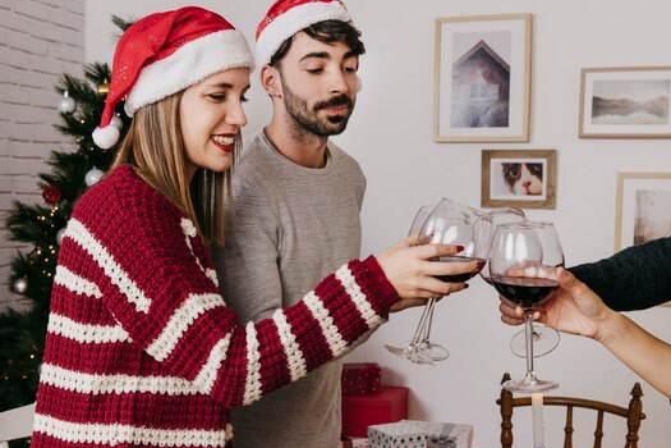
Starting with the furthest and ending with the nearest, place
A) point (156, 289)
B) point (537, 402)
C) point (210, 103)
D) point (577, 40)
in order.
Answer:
1. point (577, 40)
2. point (537, 402)
3. point (210, 103)
4. point (156, 289)

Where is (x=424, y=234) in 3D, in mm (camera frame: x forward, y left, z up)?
(1217, -128, -16)

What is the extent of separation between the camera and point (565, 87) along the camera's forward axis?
324cm

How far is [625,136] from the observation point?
3.17 meters

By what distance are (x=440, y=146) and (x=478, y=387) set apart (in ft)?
3.18

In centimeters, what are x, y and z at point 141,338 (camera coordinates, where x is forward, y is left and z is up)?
(122, 28, -16)

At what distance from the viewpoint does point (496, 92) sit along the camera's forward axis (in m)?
3.31

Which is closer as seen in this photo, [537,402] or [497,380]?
[537,402]

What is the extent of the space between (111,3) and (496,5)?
1.72 m

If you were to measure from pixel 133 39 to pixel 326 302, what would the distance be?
0.58m

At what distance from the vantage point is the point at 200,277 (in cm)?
124

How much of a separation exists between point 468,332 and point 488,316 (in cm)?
11

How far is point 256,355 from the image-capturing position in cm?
121

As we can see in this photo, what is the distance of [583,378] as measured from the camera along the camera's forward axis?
324cm

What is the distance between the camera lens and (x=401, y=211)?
11.2 feet

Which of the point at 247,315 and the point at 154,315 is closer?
the point at 154,315

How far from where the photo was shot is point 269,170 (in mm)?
1739

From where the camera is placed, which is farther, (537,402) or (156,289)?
(537,402)

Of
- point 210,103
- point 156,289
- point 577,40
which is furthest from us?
point 577,40

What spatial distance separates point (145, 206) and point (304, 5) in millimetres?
782

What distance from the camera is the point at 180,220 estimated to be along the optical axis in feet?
4.32

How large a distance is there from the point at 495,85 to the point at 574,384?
1.19 meters

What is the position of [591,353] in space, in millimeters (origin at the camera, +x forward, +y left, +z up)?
(3225, -972, -493)
